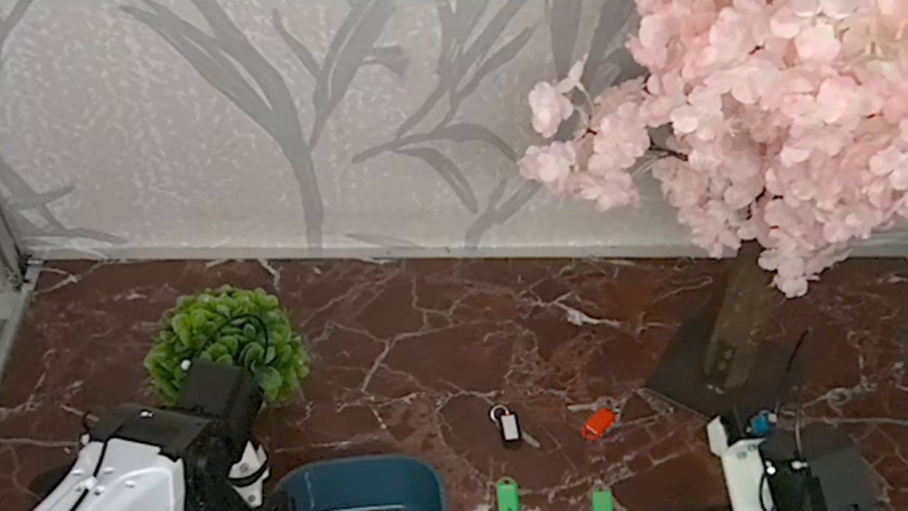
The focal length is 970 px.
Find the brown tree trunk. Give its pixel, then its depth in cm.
(729, 359), 105.4 cm
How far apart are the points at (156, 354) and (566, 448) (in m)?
0.44
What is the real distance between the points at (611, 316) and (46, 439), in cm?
66.3
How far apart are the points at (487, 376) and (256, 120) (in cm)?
39.8
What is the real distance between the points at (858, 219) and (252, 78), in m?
0.65
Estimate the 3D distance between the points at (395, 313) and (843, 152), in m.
0.60
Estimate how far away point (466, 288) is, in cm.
120.2
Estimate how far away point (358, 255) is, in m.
1.25
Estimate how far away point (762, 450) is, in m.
0.69
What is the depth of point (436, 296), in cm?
119.6
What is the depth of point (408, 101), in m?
1.10
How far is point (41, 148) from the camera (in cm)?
115.1
